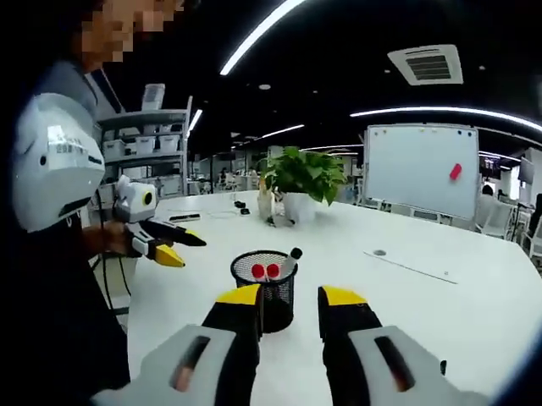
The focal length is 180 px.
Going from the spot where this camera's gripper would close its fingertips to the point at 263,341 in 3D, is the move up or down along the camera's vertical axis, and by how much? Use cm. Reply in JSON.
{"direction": "down", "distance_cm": 13.4}

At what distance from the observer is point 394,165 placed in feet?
3.709

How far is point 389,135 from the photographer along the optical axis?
112.0 centimetres

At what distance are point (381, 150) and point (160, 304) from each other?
4.968 feet

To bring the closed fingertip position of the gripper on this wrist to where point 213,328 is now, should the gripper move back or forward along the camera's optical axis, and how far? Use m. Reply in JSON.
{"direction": "back", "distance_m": 0.073}

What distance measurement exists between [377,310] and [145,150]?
9.051ft

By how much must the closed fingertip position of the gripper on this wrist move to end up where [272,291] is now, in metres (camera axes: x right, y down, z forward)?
(-0.025, 0.045, 0.066)

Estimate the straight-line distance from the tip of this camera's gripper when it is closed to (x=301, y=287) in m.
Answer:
0.232

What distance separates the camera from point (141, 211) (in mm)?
254

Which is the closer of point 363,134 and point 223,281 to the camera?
point 223,281

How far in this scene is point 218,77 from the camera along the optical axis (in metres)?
2.561

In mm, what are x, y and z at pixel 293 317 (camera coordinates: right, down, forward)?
(15, 177, 244)

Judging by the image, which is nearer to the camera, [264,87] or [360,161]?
[264,87]

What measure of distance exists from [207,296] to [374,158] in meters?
1.418

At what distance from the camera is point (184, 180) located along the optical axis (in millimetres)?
1916

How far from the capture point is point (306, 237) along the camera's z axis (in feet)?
2.018

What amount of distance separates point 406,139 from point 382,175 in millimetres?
352

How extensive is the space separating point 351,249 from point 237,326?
0.497 metres

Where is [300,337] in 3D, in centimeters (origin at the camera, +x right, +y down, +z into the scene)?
(2.3, 18.8, 20.3)

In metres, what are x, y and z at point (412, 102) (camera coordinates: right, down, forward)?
(2.715, -2.197, 2.576)

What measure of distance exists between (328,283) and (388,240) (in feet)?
1.146

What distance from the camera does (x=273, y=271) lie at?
0.618 ft

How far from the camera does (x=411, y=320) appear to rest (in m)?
0.192

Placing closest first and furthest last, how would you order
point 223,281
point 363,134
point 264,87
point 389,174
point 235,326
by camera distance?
point 235,326 → point 223,281 → point 389,174 → point 264,87 → point 363,134

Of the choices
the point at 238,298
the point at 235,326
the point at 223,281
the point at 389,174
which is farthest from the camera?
the point at 389,174

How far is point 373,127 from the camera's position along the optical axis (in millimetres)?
1226

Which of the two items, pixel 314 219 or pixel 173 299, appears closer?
pixel 173 299
